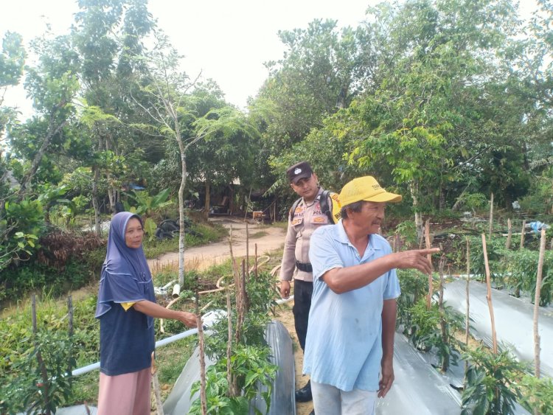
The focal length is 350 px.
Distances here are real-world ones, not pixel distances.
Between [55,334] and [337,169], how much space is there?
25.9 feet

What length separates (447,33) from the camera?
27.1 ft

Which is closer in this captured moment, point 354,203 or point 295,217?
point 354,203

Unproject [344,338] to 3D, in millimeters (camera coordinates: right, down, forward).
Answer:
(308, 593, 1576)

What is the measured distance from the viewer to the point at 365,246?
169 cm

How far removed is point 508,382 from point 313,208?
1.66 m

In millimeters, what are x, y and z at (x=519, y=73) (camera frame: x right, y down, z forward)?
(7030, -3883, 10094)

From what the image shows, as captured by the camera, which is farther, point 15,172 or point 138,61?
point 138,61

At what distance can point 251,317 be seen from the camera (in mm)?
2660

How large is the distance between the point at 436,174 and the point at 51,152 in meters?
6.92

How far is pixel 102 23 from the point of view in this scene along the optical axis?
29.5 ft

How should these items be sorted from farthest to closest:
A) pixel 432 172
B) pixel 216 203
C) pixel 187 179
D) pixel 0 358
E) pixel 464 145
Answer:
1. pixel 216 203
2. pixel 187 179
3. pixel 464 145
4. pixel 432 172
5. pixel 0 358

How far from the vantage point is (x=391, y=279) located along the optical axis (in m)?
1.72

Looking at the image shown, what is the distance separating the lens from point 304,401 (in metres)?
2.91

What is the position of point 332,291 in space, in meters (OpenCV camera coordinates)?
(0.26, 0.39, 1.60)

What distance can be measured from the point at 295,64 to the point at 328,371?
38.6 ft

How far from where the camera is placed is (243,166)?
14.3 m

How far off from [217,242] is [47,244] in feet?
18.0

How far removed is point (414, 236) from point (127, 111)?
28.2 feet

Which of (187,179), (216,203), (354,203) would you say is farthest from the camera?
(216,203)

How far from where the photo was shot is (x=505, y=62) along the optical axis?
33.7 ft

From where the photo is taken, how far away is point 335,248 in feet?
5.25

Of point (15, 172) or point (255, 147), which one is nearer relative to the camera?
point (15, 172)
